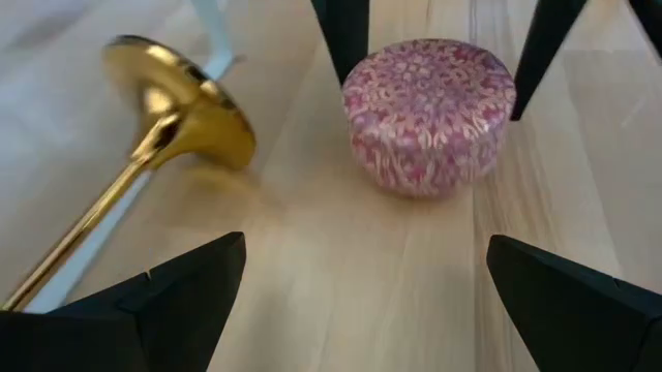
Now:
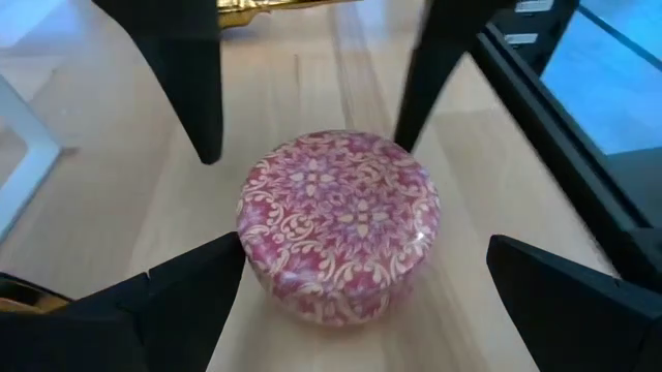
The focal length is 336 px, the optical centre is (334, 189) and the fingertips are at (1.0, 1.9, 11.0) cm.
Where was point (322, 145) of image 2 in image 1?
[433, 47]
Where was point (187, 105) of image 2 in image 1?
[329, 17]
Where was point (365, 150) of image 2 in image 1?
[468, 58]
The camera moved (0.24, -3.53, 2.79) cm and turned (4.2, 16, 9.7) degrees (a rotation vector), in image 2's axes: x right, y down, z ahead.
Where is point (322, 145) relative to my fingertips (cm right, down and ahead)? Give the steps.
Match in image 1: (433, 47)
Lens distortion: small
Corrected for the turn = (433, 47) rotated by (-4.2, -16, -9.7) degrees = (314, 73)
Shift in y = 73 − 145 = -72 px
Pixels from centre = 73 − 189 = -116 px
Depth = (focal length × move down − pixels from centre × move ahead) / shift = (336 × (-3.53) − (-116) × 2.79) / (-72) = (-1186.08 − (-323.64)) / (-72) = -862.44 / (-72) = 12.0 cm
Right of the camera = (x − centre x) × depth / focal length = (322 − 334) × 12.0 / 336 = -0.4 cm
Down from the camera = (y − centre y) × depth / focal length = (145 − 189) × 12.0 / 336 = -1.6 cm
Offset = (right, down, depth) − fingertips = (-0.4, -1.6, 12.0) − (1.0, 1.9, 11.0) = (-1.4, -3.5, 1.0) cm
Would the fingertips close on that exact spot? no
